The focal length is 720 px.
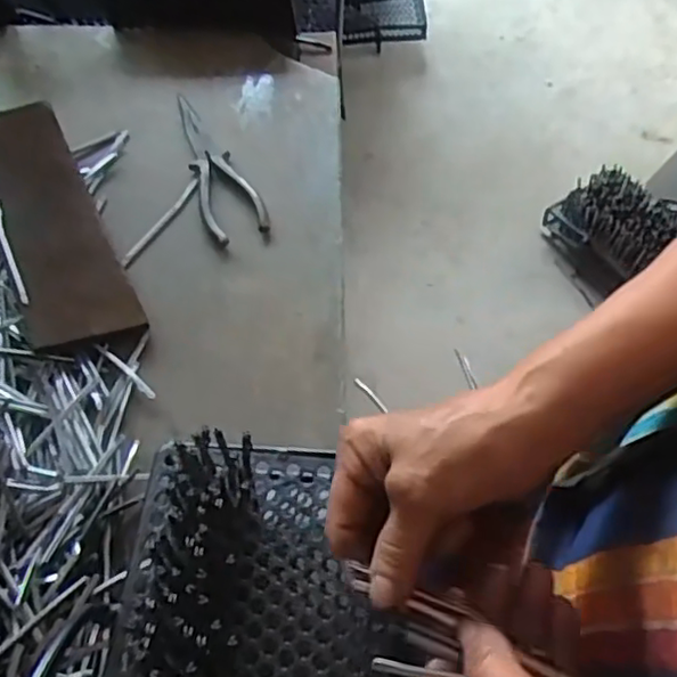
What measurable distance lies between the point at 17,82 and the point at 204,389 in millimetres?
402

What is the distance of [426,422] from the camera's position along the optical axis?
32.9 centimetres

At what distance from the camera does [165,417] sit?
1.711ft

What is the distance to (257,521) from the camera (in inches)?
15.47

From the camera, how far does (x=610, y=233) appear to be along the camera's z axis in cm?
107.1

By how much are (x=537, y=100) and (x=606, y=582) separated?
3.960ft

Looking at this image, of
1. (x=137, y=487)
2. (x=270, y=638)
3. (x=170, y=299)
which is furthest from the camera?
(x=170, y=299)

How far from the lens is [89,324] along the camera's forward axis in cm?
54.3

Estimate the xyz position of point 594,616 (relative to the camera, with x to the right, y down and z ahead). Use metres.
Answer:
(0.126, 0.137, 0.355)

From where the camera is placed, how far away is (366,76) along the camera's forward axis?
4.605 ft

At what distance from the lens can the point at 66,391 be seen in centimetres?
52.1

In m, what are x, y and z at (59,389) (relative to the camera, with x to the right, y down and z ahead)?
(-0.202, 0.037, 0.522)

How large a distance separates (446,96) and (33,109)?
938 mm

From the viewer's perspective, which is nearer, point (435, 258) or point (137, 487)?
point (137, 487)

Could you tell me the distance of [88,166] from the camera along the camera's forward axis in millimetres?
643

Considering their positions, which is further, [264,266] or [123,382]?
[264,266]

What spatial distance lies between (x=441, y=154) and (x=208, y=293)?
2.810 feet

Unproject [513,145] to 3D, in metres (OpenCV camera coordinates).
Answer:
(0.323, -0.357, 1.331)

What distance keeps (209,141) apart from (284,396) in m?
0.266

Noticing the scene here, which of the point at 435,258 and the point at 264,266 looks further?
the point at 435,258

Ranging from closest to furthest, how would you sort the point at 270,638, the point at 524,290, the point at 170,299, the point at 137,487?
the point at 270,638 < the point at 137,487 < the point at 170,299 < the point at 524,290

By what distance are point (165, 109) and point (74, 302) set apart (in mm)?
231

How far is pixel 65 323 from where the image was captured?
0.542 metres
